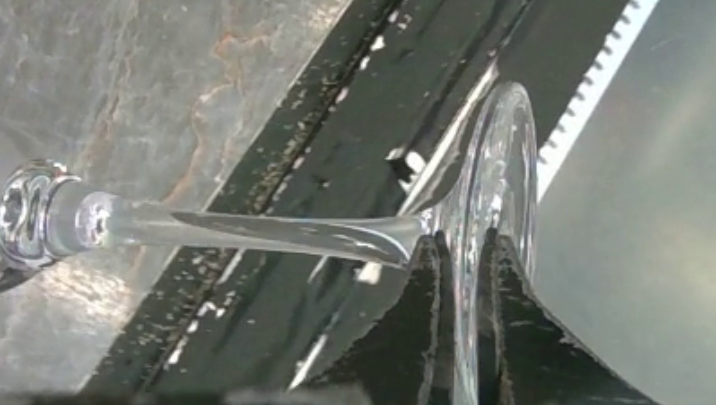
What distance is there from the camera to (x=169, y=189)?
39.8cm

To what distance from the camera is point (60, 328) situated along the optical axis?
39.5 centimetres

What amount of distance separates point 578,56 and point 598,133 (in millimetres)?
47

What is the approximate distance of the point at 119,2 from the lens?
0.383 m

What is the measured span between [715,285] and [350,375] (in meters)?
0.443

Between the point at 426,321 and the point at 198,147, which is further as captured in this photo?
the point at 198,147

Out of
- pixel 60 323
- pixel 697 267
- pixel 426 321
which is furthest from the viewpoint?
pixel 697 267

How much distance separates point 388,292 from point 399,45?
0.132 metres

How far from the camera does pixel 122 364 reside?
404 millimetres

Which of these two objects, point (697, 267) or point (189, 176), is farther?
point (697, 267)

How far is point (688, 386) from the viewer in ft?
1.539

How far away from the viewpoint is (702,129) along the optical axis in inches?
17.82

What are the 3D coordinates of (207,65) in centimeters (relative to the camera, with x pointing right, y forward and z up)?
(-7.2, 39.5, 6.8)

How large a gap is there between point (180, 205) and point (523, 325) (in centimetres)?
32.0

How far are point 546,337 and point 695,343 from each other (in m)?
0.424

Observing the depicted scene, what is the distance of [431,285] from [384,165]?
30.2 cm

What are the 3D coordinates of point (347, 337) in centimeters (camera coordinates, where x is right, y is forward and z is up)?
(-0.4, 42.0, -7.1)

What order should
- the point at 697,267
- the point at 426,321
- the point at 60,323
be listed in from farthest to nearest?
the point at 697,267, the point at 60,323, the point at 426,321

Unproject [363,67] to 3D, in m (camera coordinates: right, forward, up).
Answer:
(0.004, 0.409, 0.071)

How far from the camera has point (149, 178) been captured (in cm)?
39.5

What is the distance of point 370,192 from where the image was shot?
0.416m

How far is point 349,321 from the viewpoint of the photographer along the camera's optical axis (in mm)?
419
